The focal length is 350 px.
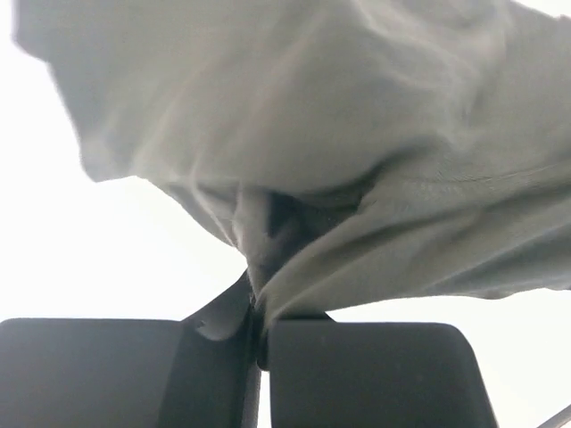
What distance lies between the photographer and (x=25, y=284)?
9.58 inches

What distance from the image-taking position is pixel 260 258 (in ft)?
0.375

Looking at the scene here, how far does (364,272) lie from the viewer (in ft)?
0.329

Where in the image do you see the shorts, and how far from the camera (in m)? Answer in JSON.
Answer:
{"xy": [357, 160], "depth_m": 0.115}

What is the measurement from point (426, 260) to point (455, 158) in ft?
0.127

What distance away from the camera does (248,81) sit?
0.138 meters

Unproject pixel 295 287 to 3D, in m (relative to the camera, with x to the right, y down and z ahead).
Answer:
(0.003, 0.020, 0.098)

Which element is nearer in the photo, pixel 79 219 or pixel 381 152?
pixel 381 152

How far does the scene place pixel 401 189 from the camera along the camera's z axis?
0.358 feet

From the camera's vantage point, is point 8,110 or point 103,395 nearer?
point 103,395

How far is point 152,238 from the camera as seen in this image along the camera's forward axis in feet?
0.807

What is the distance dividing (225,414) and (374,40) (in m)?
0.127

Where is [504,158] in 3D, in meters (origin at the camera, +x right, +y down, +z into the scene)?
(0.082, -0.022, 0.129)

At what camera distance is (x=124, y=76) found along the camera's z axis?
6.96 inches

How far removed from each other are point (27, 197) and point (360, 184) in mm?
226

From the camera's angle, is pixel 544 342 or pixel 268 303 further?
pixel 544 342

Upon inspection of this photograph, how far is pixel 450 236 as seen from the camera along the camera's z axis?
0.372ft
